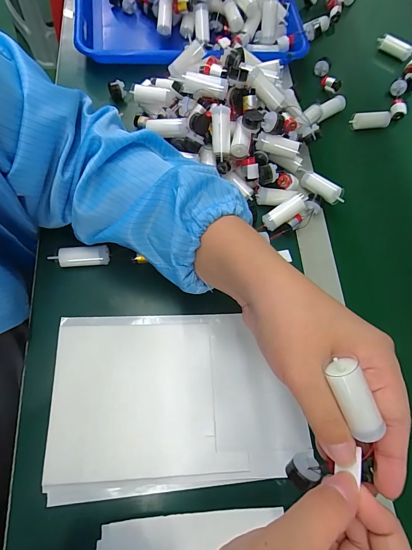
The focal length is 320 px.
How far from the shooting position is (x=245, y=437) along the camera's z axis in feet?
0.96

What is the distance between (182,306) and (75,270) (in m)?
0.12

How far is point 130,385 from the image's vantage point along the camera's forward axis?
30.7 cm

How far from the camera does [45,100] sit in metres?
0.23

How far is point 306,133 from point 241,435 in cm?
35.3

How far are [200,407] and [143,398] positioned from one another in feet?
0.18

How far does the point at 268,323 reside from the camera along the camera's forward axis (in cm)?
20.0

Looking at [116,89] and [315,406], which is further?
[116,89]

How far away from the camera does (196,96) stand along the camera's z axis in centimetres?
36.4

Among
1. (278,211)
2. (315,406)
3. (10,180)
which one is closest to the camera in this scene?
(315,406)

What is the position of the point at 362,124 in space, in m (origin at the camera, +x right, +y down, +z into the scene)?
(0.228, -0.219, 0.461)

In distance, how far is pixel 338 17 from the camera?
549 millimetres

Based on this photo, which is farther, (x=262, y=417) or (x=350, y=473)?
(x=262, y=417)

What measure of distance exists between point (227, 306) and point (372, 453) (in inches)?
7.02

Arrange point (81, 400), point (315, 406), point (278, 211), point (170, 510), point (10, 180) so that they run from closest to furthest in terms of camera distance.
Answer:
point (315, 406) < point (10, 180) < point (170, 510) < point (81, 400) < point (278, 211)

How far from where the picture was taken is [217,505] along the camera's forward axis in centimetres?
27.3

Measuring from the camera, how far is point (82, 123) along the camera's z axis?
0.897ft

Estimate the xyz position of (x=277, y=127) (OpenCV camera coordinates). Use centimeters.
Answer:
(8.2, -16.9, 36.3)

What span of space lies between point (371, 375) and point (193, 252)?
141 millimetres

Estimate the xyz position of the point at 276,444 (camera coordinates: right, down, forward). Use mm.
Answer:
(65, 156, 290)

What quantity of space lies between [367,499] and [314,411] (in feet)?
0.18

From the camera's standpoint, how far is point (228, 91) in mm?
363

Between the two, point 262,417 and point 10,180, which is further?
point 262,417
